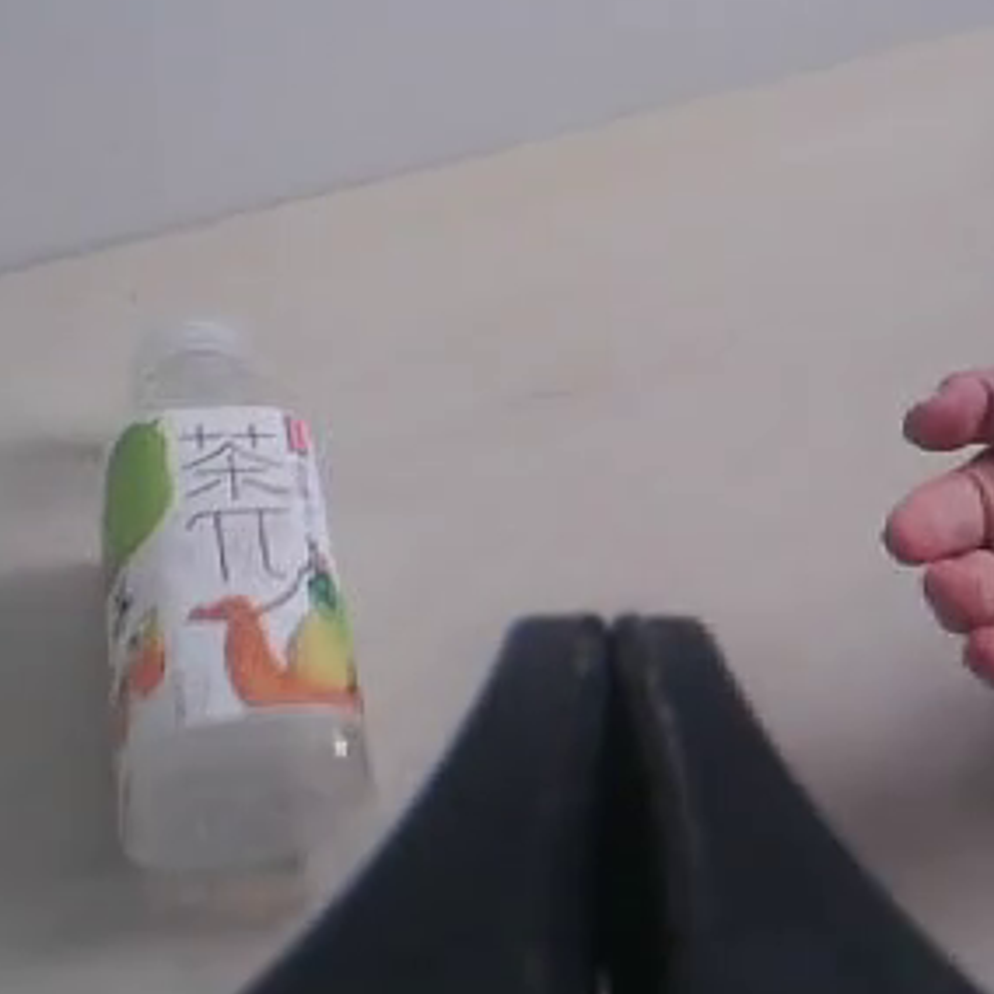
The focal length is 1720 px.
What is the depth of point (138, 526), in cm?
46.4
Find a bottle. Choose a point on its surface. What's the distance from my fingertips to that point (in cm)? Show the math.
Where the fingertips would meet: pixel (629, 745), depth ≈ 12.0 cm
Bottle: pixel (243, 764), depth ≈ 41.9 cm
Forward = object depth - fingertip depth = 41.9 - 12.0 = 29.9 cm
Right of the fingertips ≈ -8.9 cm
Down from the fingertips ≈ 8.4 cm
Total distance = √(forward² + right² + down²) = √(29.9² + (-8.9)² + 8.4²) = 32.3 cm
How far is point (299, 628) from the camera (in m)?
0.444
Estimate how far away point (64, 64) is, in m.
0.572
